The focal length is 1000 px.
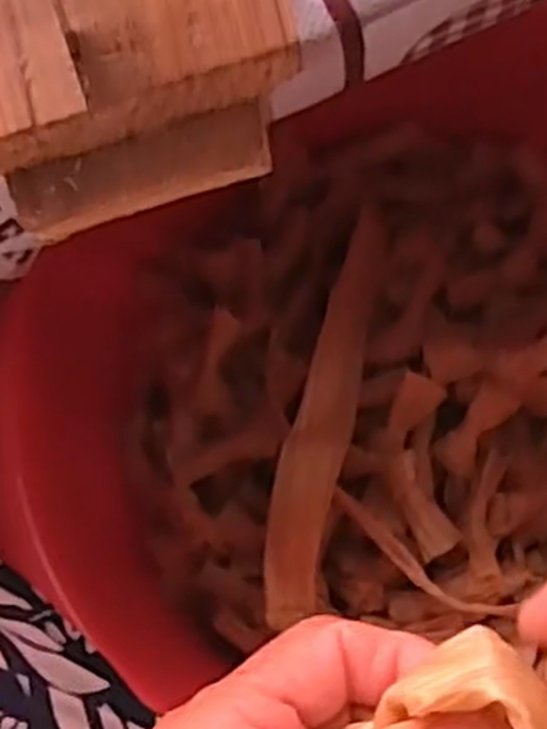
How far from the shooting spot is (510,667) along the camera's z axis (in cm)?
19.5

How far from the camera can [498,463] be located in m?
0.44

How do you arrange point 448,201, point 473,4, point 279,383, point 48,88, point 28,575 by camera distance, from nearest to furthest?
point 48,88 < point 473,4 < point 28,575 < point 279,383 < point 448,201

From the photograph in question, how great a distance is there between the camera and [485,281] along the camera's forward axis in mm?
469

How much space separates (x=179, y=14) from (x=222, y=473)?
0.868 feet

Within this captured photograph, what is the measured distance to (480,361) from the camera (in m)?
0.44

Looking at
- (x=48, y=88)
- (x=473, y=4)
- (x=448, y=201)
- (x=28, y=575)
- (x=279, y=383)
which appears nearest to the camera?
(x=48, y=88)

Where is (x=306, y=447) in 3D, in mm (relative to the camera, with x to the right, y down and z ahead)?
(14, 34, 409)

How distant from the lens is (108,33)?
9.22 inches

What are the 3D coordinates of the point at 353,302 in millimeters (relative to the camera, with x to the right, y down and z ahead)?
(36, -28, 451)

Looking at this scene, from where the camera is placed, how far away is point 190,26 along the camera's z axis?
233 millimetres

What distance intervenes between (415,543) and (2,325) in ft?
0.62

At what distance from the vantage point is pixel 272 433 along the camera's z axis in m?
0.44

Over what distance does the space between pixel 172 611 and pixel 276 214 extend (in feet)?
0.63

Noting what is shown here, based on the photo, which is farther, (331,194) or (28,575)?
(331,194)

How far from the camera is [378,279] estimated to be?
0.46m

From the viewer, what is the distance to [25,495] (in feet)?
1.17

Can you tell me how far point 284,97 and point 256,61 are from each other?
64 millimetres

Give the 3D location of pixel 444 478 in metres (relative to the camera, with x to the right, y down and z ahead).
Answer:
(0.077, 0.052, 0.447)

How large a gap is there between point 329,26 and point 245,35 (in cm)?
4.8

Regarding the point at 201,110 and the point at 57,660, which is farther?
the point at 57,660

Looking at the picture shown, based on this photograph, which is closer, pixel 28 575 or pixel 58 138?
pixel 58 138

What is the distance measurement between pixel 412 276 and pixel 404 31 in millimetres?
186
